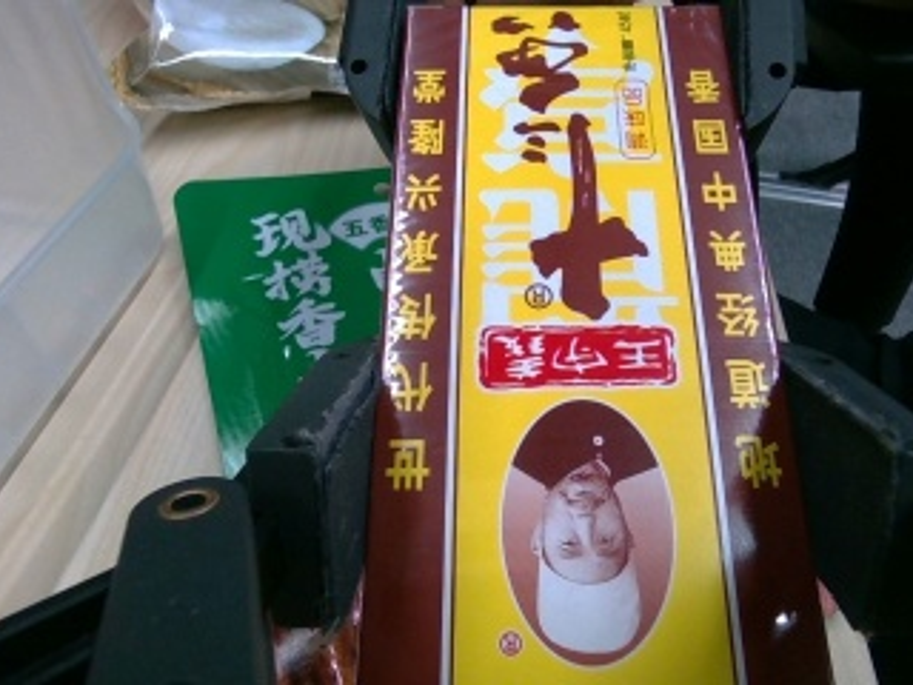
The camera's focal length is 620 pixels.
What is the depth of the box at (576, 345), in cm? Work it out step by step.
Real span ≈ 5.2 cm
Edge pixels: (383, 345), (774, 345)
Span in pixels = 774 - 383 = 391 px
Depth = focal length × real span / span in pixels = 620 × 5.2 / 391 = 8.2 cm
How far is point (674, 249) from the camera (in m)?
0.09
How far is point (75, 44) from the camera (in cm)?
19.8
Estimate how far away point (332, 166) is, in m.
0.29
